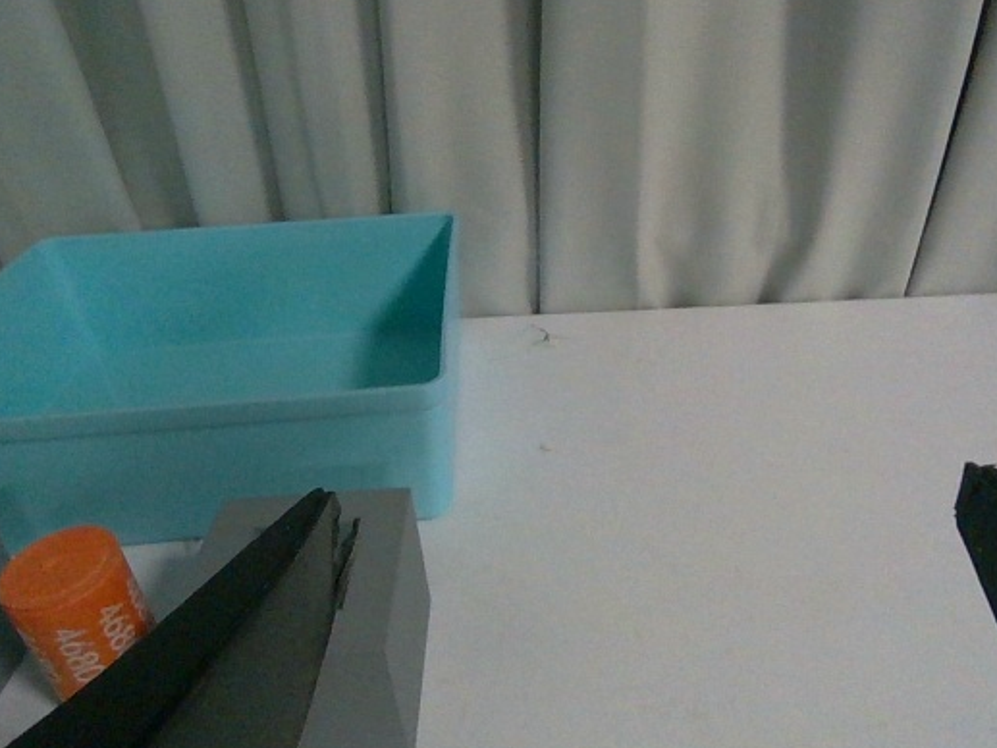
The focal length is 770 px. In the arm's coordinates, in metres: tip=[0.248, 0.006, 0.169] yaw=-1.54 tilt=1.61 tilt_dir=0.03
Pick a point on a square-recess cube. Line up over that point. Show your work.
Square-recess cube: pixel (373, 642)
Going straight down, the gripper lands: below the image
Offset right in the image ≈ -0.082 m
Offset up in the image ≈ 0.122 m
Image right, in the arm's axes = (cos(yaw), sin(yaw)) = (cos(-1.54), sin(-1.54)) = (0.031, -1.000)
Image up, in the arm's axes = (-sin(yaw), cos(yaw)) = (1.000, 0.031)
Move = offset right · image right + offset up · image up = -0.082 · (0.031, -1.000) + 0.122 · (1.000, 0.031) = (0.119, 0.086) m
Goal = tip + move = (0.248, 0.006) + (0.119, 0.086) = (0.367, 0.092) m
Distance to move = √(0.119² + 0.086²) = 0.147 m
Already lined up (within 0.02 m)? 0.147 ≥ 0.02, so no
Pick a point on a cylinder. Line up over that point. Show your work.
Cylinder: pixel (74, 610)
Going straight down, the gripper lands: below the image
Offset right in the image ≈ -0.212 m
Offset up in the image ≈ 0.144 m
Image right, in the arm's axes = (cos(yaw), sin(yaw)) = (cos(-1.54), sin(-1.54)) = (0.031, -1.000)
Image up, in the arm's axes = (-sin(yaw), cos(yaw)) = (1.000, 0.031)
Move = offset right · image right + offset up · image up = -0.212 · (0.031, -1.000) + 0.144 · (1.000, 0.031) = (0.137, 0.216) m
Goal = tip + move = (0.248, 0.006) + (0.137, 0.216) = (0.385, 0.222) m
Distance to move = √(0.137² + 0.216²) = 0.256 m
Already lined up (within 0.02 m)? 0.256 ≥ 0.02, so no
